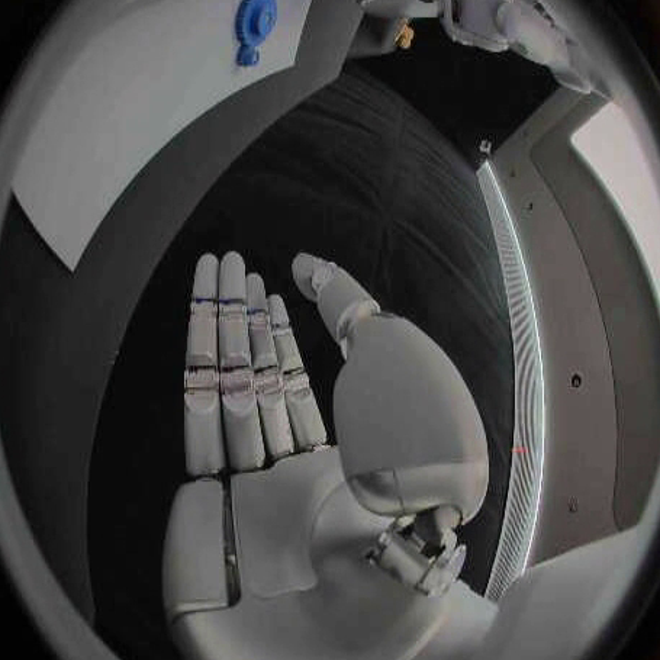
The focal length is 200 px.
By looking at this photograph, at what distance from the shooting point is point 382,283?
854mm

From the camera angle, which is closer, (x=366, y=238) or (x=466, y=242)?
(x=366, y=238)

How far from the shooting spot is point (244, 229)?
679mm

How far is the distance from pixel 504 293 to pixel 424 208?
1063 millimetres

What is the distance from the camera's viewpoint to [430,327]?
913 mm

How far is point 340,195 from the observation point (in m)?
0.879

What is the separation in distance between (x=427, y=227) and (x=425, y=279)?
1.063 ft

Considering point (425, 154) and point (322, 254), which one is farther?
point (425, 154)

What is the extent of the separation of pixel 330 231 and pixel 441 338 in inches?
27.71

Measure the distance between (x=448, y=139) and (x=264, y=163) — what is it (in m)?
2.290

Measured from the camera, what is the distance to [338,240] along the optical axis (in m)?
0.820

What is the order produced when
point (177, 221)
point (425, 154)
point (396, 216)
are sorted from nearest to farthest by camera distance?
point (177, 221) < point (396, 216) < point (425, 154)

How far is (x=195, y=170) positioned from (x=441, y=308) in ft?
3.669

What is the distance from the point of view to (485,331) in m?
1.126

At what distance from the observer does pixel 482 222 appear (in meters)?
1.474

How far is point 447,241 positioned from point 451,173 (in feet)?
2.855

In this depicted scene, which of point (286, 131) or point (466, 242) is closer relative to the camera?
point (286, 131)

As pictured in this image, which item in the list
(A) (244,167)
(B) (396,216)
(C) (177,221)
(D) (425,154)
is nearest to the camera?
(C) (177,221)

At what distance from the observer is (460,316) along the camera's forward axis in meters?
1.033

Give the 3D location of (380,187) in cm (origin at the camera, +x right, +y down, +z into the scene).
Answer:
(28.9, -65.3, 99.5)

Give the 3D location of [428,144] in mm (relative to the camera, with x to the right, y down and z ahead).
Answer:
(924, -1407, 1402)

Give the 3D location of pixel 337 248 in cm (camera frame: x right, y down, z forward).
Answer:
(3.1, -27.6, 80.7)

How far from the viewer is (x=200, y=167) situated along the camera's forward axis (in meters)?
0.185
